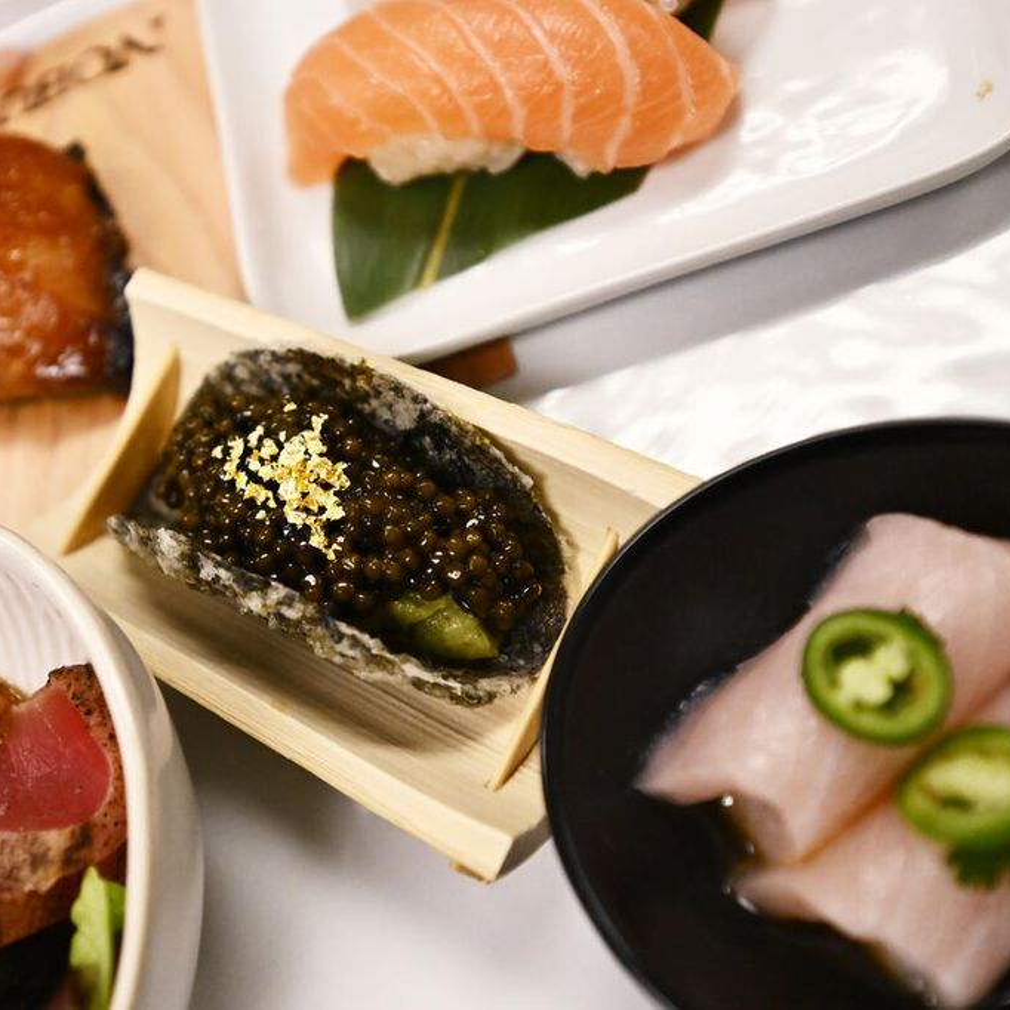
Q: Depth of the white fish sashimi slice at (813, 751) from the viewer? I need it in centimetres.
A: 19.4
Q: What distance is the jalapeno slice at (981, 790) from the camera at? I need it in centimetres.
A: 17.9
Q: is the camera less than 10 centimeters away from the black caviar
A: No
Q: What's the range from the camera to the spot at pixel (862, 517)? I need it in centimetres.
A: 20.1
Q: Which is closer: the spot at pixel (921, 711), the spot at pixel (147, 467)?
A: spot at pixel (921, 711)
